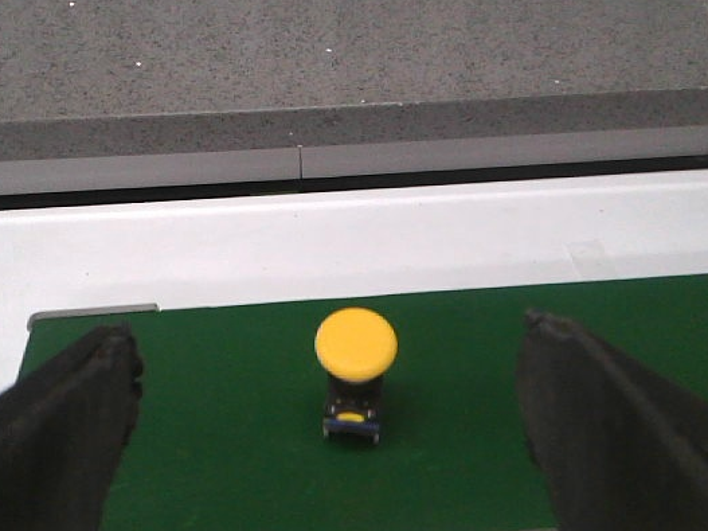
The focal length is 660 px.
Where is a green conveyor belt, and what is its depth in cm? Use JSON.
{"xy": [231, 469], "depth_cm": 34.2}
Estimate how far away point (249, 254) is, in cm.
53.0
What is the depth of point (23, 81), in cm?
53.5
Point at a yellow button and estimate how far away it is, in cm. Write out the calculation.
Location: (356, 342)
Edges: (315, 344), (396, 344)
Apparent size = 396 - 315 = 81 px
True size: about 4.0 cm
Depth = focal length * true size / apparent size = 660 * 4.0 / 81 = 32.6 cm
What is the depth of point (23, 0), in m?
0.623
